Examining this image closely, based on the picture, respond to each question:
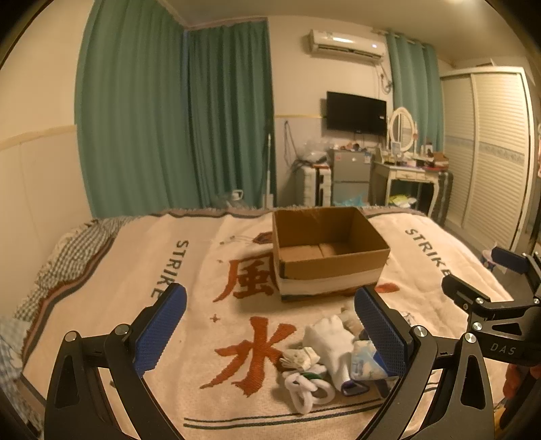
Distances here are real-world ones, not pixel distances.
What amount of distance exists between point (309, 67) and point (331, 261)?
2.29 meters

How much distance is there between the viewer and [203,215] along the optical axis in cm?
72.4

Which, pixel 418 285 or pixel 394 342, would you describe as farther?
pixel 418 285

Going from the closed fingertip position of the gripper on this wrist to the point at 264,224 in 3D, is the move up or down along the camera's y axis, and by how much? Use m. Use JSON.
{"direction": "up", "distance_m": 0.046}

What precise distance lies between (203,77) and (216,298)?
2.39 metres

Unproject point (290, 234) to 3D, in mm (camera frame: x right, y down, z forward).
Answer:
(57, 16, 522)

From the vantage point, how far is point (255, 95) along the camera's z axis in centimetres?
192.6

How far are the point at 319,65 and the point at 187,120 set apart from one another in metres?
1.57

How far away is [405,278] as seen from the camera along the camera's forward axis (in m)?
0.41

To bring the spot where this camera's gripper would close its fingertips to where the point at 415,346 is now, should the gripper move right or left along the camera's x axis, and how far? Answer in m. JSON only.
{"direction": "right", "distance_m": 0.057}

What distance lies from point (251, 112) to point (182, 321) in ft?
7.19

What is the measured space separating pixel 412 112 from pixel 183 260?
2719mm

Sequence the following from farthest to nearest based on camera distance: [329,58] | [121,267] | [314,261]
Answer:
[329,58]
[121,267]
[314,261]

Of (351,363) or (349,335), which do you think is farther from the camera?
(349,335)

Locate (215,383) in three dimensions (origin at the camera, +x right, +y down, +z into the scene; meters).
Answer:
(-0.078, 0.232, 0.241)

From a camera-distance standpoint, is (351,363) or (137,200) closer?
(351,363)

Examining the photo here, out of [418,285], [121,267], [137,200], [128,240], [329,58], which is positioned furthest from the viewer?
[329,58]

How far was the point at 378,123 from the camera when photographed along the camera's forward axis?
1.87 meters

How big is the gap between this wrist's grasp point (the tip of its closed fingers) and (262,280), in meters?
0.33

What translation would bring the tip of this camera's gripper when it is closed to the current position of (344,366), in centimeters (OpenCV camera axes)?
(9.6, 13.9, 7.5)

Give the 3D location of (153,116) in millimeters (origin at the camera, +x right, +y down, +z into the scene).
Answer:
(-885, -860, 1275)

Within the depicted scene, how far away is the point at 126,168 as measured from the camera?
1052 mm

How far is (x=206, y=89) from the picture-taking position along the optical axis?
1876 mm

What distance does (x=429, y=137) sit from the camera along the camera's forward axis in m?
1.86

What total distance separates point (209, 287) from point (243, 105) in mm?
2119

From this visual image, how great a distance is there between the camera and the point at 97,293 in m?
0.39

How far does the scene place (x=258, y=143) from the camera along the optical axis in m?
2.15
